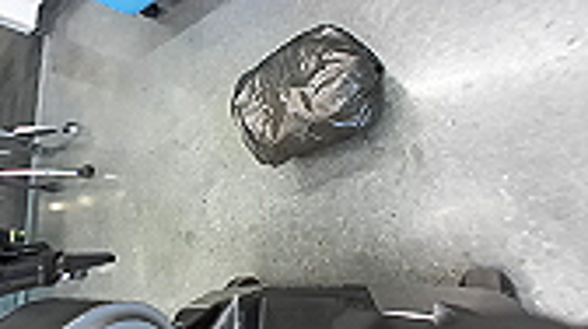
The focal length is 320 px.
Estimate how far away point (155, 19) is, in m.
1.447
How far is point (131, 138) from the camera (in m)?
1.439
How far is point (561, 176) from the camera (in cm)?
55.6
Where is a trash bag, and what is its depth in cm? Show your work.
Location: (309, 96)
Edge pixels: (242, 128), (376, 60)
Size in pixels = sqrt((376 - 242)^2 + (128 - 60)^2) = 150 px
Actual size: about 31.9 cm
Distance = focal length * actual size / size in pixels = 320 * 31.9 / 150 = 68.1 cm
